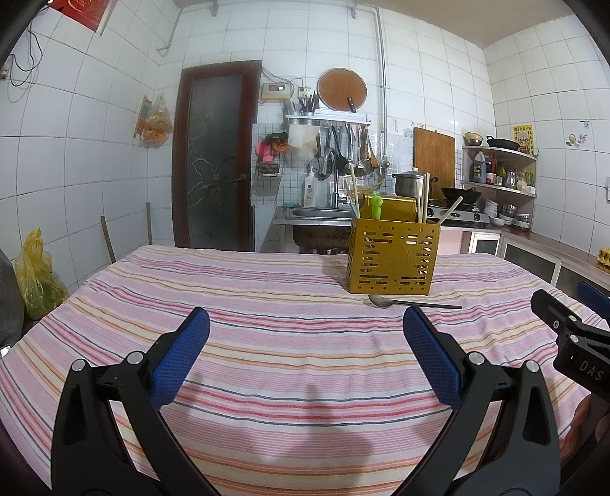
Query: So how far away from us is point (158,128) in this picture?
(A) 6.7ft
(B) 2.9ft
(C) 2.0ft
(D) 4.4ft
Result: (D) 4.4ft
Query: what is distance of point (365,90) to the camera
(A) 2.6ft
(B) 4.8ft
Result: (B) 4.8ft
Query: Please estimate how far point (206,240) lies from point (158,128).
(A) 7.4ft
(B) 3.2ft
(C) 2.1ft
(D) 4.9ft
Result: (B) 3.2ft
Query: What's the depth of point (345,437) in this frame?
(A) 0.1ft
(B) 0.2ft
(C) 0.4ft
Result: (C) 0.4ft
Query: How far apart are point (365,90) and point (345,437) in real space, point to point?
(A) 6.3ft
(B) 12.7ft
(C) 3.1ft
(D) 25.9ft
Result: (A) 6.3ft
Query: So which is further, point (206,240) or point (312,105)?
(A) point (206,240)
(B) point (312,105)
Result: (A) point (206,240)
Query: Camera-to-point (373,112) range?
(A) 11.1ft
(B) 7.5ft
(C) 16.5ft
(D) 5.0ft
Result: (D) 5.0ft
